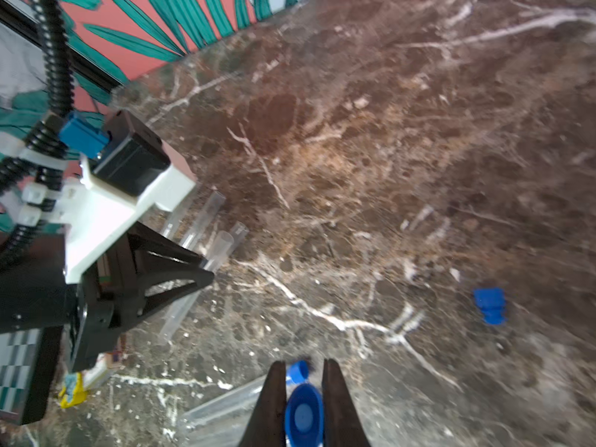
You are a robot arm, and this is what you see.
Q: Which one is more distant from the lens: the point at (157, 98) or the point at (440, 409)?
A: The point at (157, 98).
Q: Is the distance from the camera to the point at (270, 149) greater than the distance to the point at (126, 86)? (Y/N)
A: N.
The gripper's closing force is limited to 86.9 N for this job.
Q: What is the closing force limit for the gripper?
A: 86.9 N
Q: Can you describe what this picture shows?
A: A robot gripper and a second robot arm are over a brown marbled surface with clear tubes and small capped or loose pieces on it.
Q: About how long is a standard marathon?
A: About 42.2 kilometres
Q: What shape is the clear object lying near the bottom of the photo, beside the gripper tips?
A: It is a long, thin tube.
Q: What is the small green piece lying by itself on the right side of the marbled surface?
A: That piece is blue, not green.
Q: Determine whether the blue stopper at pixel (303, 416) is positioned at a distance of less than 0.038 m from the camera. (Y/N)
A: N.
